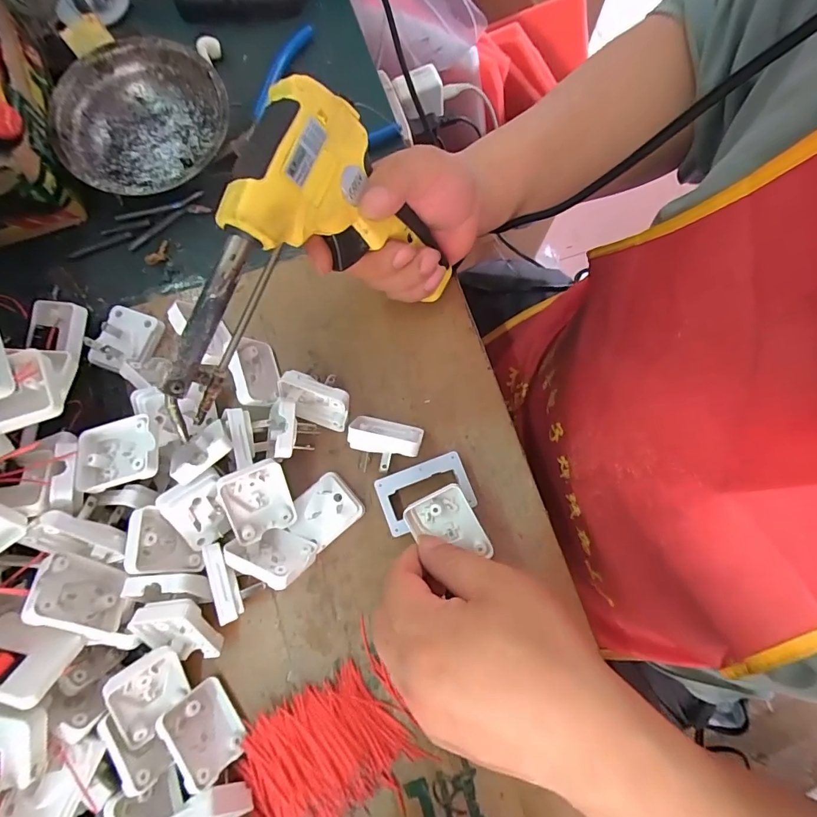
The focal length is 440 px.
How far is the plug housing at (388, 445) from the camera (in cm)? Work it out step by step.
Edge pixels: (347, 437), (418, 453)
Real span ~ 5.0 cm
Span in the image = sqrt((418 - 347)**2 + (453 - 437)**2) = 73 px
Depth = focal length * real span / span in the image = 440 * 5.0 / 73 = 30.1 cm
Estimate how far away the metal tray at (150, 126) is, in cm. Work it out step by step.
Edge pixels: (49, 116), (229, 116)
Real span ~ 14.1 cm
Span in the image = 229 - 49 = 180 px
Depth = focal length * real span / span in the image = 440 * 14.1 / 180 = 34.5 cm
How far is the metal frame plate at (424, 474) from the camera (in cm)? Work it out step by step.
Edge pixels: (382, 510), (468, 477)
Real span ~ 6.3 cm
Span in the image = sqrt((468 - 382)**2 + (510 - 477)**2) = 92 px
Depth = focal length * real span / span in the image = 440 * 6.3 / 92 = 30.1 cm
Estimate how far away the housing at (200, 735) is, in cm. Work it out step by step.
Edge pixels: (174, 707), (216, 782)
Real span ~ 5.2 cm
Span in the image = sqrt((216 - 174)**2 + (782 - 707)**2) = 86 px
Depth = focal length * real span / span in the image = 440 * 5.2 / 86 = 26.6 cm
